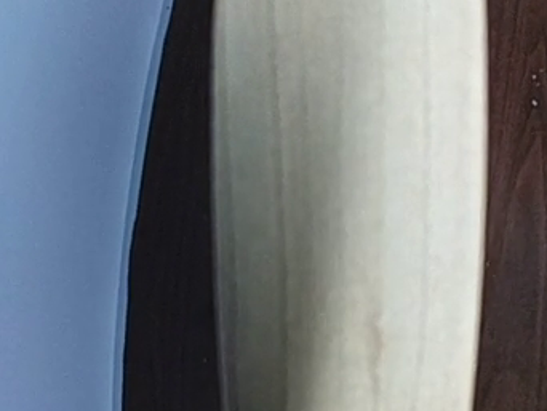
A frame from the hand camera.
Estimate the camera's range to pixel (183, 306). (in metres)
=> Its depth is about 0.566 m.
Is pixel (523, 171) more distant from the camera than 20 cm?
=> yes
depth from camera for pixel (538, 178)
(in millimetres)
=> 372 mm, roughly.
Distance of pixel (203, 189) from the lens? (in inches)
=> Maybe 22.2 in.
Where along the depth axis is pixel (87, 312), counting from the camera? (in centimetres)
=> 60.5 cm from the camera.
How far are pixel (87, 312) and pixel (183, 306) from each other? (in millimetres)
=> That's roughly 132 mm.
